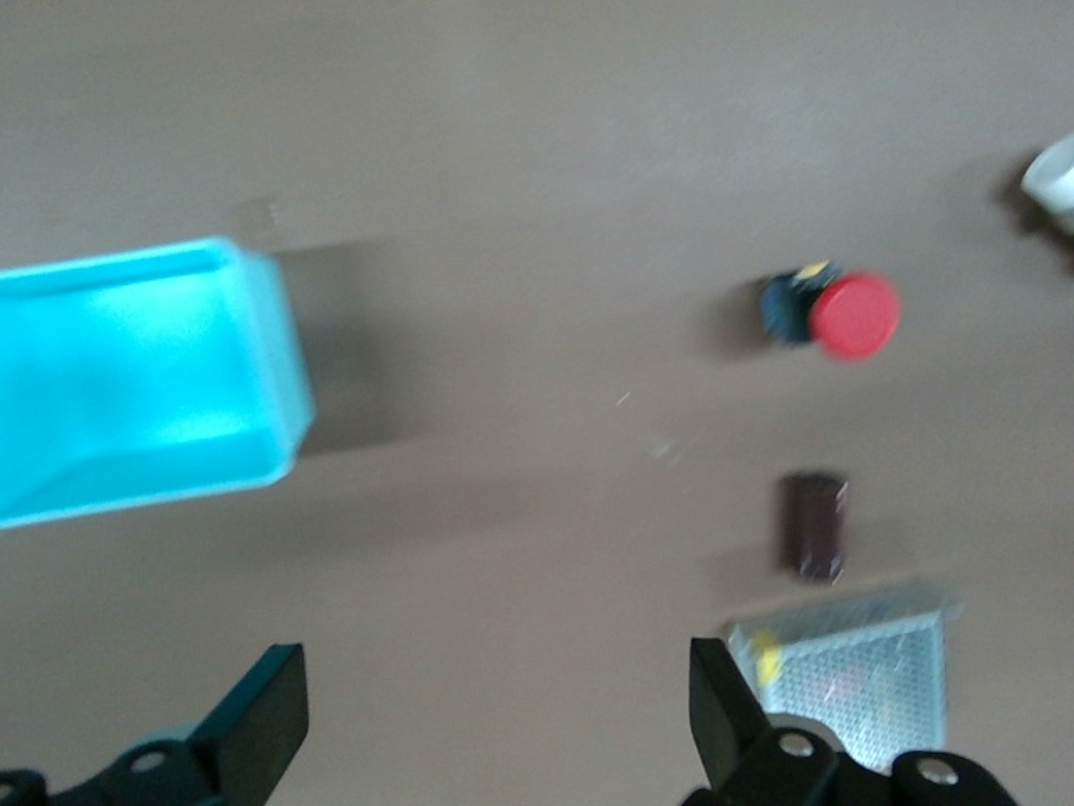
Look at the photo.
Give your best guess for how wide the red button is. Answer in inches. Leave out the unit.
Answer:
1.6
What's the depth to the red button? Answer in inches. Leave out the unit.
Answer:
11.5
